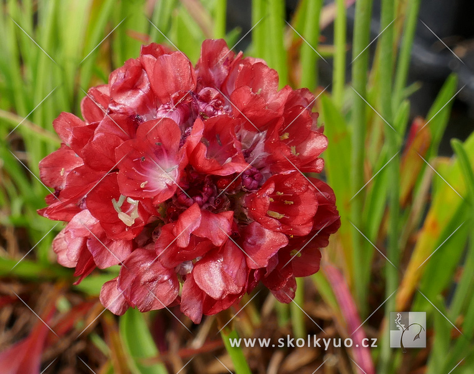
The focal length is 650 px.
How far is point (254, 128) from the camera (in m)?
0.10
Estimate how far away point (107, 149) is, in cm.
9.2
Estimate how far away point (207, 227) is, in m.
0.09
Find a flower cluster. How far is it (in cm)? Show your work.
Position in the image: (191, 182)
Edges: (46, 184), (323, 182)
Size in pixels = √((323 − 46)² + (184 − 182)²) = 277 px
Real size ≈ 4.0 cm
Distance from the camera = focal length × real size / size in pixels = 650 × 4.0 / 277 = 9.4 cm
